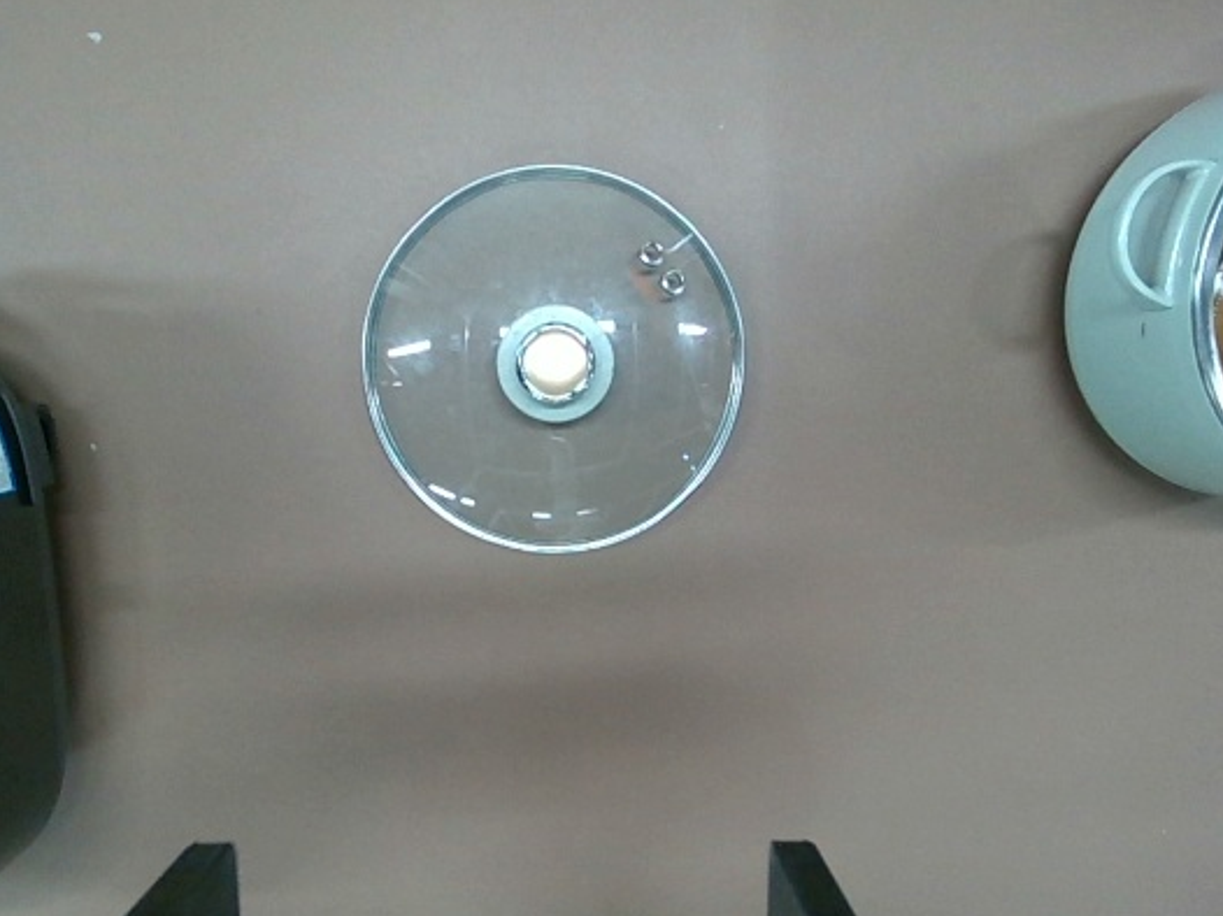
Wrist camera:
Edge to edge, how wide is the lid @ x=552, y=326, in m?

Probably around 0.238 metres.

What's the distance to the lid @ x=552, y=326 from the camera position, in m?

The camera is 0.532 metres from the lid @ x=552, y=326.

